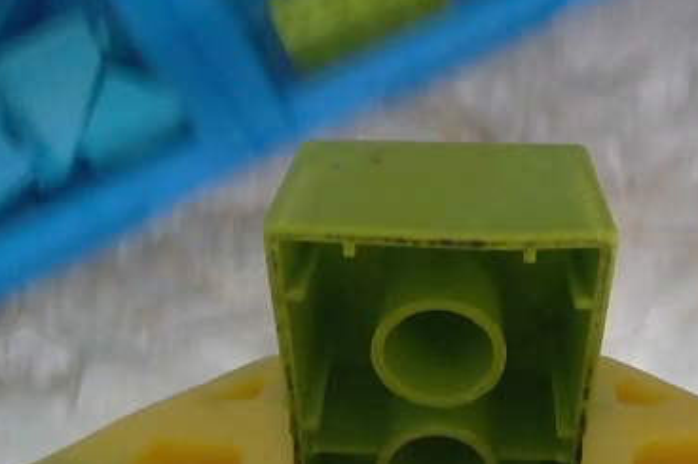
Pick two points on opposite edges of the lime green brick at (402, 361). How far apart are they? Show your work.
Physical span ~ 2.9 cm
Opposite edges: (285, 361), (594, 361)
Apparent span = 594 - 285 = 309 px
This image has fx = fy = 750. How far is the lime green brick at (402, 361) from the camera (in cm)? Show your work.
Distance from the camera = focal length * physical span / apparent span = 750 * 2.9 / 309 = 7.0 cm
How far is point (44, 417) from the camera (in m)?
0.28
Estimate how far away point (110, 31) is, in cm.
26.5
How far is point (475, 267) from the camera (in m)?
0.07
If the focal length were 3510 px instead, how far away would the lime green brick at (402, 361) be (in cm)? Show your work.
Distance from the camera = focal length * physical span / apparent span = 3510 * 2.9 / 309 = 32.9 cm
